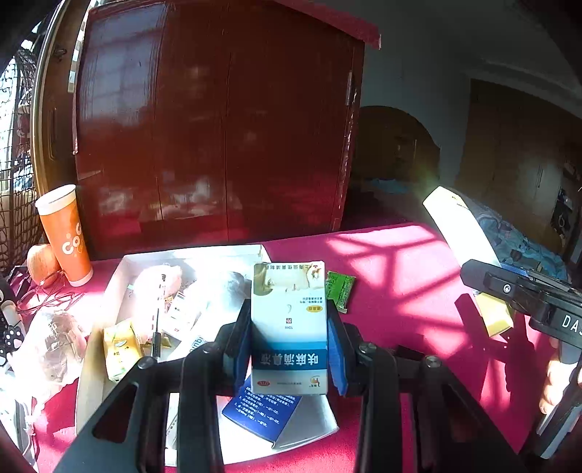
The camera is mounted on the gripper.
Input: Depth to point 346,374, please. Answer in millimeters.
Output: About 68 mm from the camera.
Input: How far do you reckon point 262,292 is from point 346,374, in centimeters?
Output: I get 5.5 cm.
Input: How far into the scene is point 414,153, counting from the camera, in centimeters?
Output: Its depth is about 203.5 cm.
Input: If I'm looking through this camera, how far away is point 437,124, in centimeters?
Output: Approximately 210.3 cm.
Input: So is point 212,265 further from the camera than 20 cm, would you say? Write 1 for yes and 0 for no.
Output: 1
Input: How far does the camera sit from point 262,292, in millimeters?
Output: It's 106 mm away.
